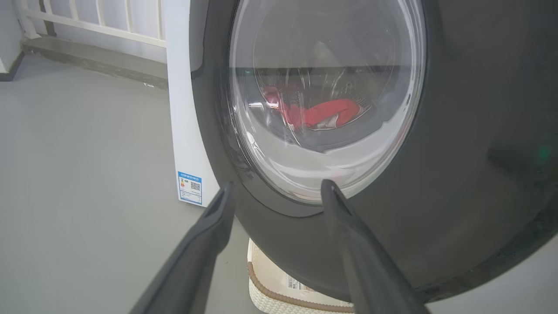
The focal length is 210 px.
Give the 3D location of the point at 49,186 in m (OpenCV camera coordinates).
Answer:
(-0.669, 0.098, 0.601)

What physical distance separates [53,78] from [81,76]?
0.108 meters

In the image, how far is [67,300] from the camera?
15.55 inches

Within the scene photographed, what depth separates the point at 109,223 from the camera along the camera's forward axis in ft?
1.803

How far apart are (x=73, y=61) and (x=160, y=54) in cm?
41.5

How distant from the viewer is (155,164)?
756 mm

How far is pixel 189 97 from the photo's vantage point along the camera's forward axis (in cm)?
43.5

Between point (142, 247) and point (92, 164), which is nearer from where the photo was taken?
point (142, 247)

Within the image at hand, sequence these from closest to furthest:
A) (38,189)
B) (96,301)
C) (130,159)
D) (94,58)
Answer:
(96,301)
(38,189)
(130,159)
(94,58)

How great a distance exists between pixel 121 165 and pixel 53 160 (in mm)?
213

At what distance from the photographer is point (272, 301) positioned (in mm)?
372

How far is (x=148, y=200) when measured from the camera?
63.3cm

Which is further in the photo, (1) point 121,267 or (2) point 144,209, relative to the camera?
(2) point 144,209

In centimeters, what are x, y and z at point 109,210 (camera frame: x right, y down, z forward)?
(-46.2, 16.1, 57.9)

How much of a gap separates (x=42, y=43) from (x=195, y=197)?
45.87 inches

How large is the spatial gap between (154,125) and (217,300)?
0.742 metres

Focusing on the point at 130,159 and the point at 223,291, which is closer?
the point at 223,291

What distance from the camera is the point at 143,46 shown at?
1003 mm

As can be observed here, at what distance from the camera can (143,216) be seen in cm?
58.7

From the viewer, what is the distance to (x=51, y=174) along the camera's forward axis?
2.079 feet

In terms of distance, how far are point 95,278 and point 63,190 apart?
32.2cm

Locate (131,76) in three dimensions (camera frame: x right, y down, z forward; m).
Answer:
(-0.699, -0.364, 1.011)

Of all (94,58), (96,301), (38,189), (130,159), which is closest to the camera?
(96,301)
